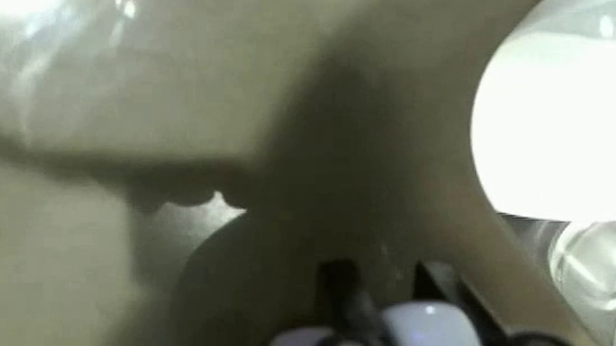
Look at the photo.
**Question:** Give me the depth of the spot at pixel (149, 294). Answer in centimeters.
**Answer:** 18.8 cm

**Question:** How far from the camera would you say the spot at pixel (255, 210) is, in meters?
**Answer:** 0.186 m

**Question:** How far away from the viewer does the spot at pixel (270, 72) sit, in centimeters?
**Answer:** 17.7 cm

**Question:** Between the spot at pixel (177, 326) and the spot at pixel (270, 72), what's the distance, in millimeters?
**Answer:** 64 mm

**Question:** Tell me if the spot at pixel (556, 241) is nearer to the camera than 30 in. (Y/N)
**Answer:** Y

